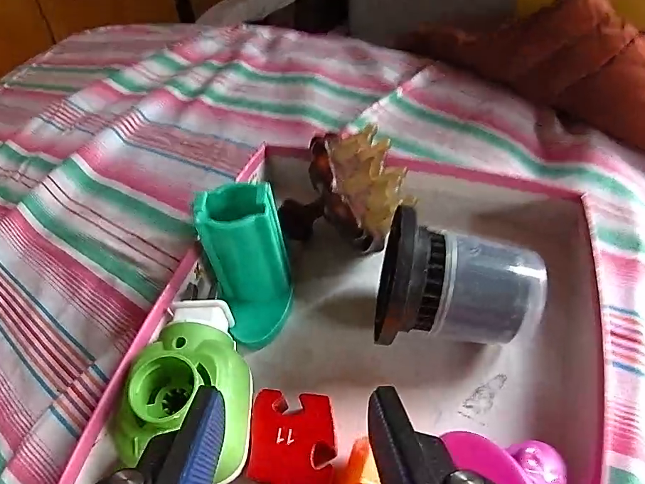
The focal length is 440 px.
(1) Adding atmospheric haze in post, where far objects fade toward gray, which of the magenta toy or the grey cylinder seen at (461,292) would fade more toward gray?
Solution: The grey cylinder.
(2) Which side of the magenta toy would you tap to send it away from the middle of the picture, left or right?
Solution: Left.
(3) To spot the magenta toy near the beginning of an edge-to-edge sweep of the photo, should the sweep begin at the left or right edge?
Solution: Right.
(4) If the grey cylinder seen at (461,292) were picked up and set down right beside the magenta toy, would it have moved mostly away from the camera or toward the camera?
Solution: Toward the camera.
